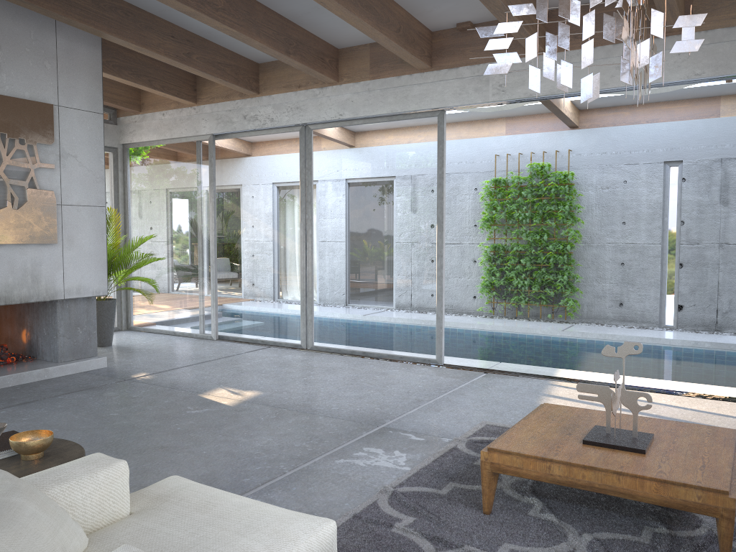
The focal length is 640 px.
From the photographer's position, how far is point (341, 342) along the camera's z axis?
760 centimetres

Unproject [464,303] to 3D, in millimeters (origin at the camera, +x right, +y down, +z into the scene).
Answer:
(1698, 486, 11198)

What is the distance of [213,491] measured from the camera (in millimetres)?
2782

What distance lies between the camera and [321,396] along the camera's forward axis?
18.4ft

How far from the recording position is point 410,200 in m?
7.02

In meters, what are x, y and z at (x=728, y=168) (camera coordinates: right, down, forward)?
(5.08, -1.52, 8.99)

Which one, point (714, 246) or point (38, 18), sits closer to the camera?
point (38, 18)

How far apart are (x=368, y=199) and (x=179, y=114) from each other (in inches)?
123

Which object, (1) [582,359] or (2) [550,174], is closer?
(1) [582,359]

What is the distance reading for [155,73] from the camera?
7.82 metres

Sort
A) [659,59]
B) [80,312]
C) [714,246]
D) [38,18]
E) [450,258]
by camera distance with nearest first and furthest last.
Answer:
[659,59] → [38,18] → [80,312] → [714,246] → [450,258]

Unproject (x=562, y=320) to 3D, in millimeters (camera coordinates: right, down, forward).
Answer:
(3147, 727, 10318)

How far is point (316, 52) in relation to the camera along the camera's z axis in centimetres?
685

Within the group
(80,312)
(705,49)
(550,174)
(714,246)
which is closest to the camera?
(705,49)

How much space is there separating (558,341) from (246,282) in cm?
434

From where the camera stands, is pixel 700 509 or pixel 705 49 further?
pixel 705 49

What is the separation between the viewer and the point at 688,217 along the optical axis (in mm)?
9277

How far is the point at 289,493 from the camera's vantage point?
3.49 m

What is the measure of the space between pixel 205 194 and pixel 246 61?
1.87 meters

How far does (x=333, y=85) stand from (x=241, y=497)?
18.0ft

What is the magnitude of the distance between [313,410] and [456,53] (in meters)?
3.83

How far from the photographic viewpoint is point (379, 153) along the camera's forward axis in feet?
23.6

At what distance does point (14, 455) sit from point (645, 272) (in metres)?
8.95
